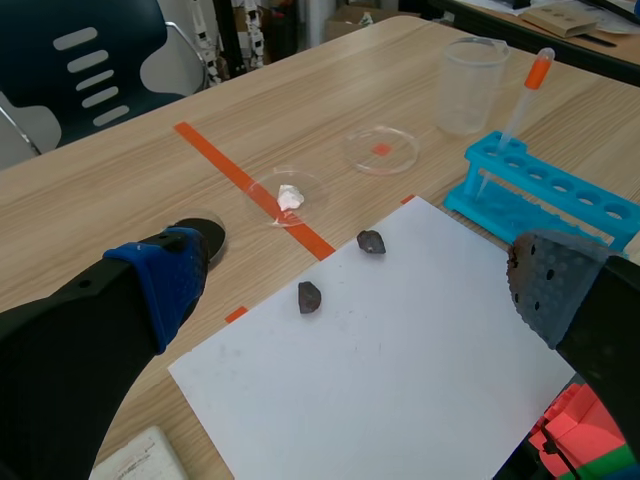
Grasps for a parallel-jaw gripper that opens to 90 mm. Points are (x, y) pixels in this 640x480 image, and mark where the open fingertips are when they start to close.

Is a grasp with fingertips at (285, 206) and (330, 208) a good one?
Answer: No

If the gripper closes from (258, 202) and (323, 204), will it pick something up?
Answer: Yes

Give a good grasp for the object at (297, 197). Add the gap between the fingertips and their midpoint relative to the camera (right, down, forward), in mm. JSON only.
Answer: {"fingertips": [[269, 201], [312, 199]], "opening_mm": 47, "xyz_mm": [-35, -50, 425]}

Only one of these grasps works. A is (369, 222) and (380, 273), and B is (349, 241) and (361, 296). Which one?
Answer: A

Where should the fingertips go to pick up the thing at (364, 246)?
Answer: [[370, 226], [372, 269]]

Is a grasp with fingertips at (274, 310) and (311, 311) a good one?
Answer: No

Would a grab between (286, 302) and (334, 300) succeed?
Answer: Yes

